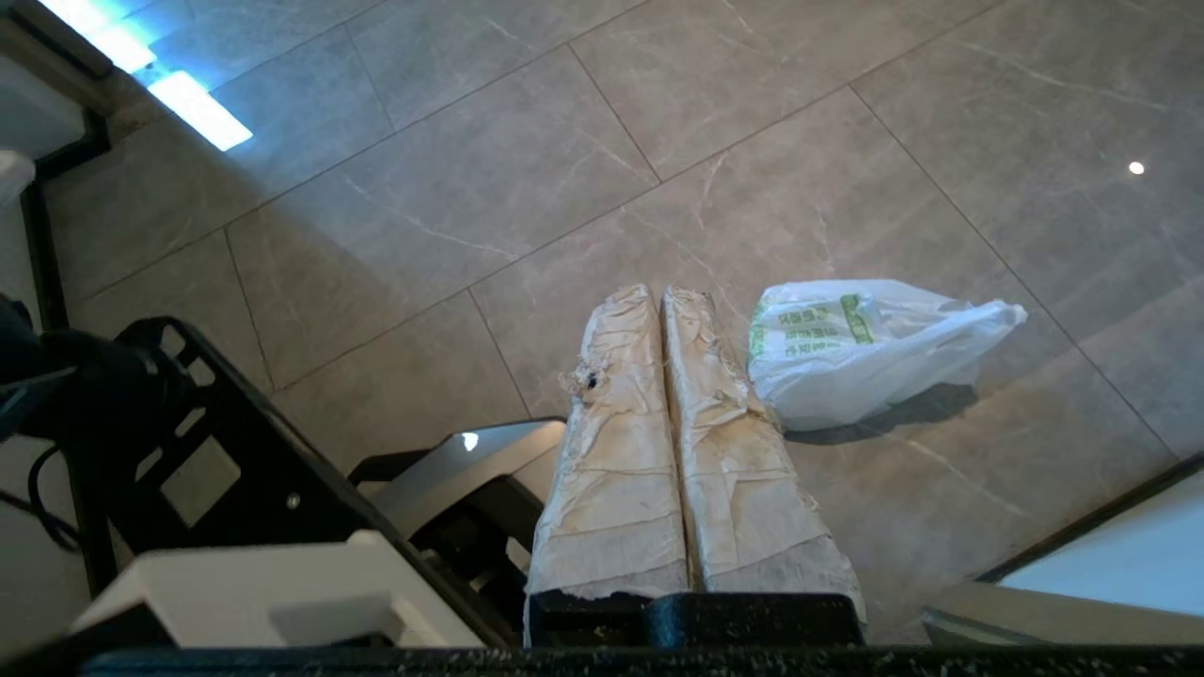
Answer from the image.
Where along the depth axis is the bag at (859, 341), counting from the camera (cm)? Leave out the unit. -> 80.4
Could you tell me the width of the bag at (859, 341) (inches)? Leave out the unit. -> 6.7
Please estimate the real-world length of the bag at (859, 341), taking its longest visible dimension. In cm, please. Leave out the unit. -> 29.3
